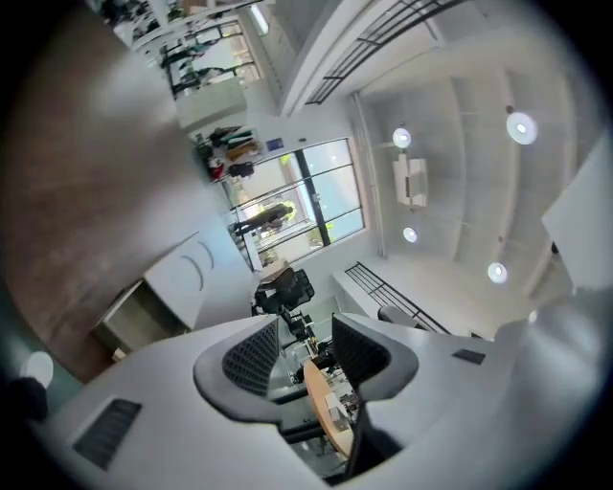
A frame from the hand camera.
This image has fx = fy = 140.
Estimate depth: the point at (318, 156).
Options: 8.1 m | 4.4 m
4.4 m
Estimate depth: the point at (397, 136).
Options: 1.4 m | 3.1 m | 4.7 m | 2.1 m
3.1 m
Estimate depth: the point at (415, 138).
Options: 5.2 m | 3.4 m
3.4 m
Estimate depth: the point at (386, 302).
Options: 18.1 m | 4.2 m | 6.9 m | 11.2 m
4.2 m
